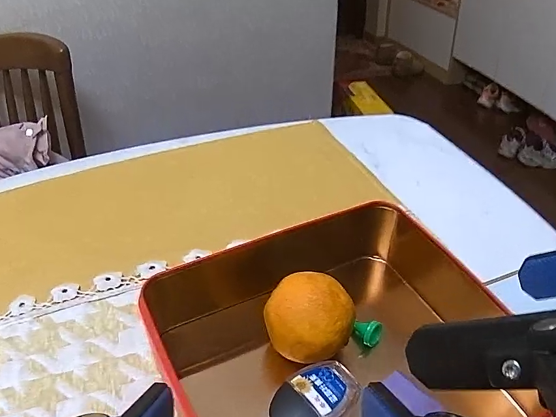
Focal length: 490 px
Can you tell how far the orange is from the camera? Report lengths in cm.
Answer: approximately 26.7 centimetres
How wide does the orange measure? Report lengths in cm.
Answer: approximately 5.1 centimetres
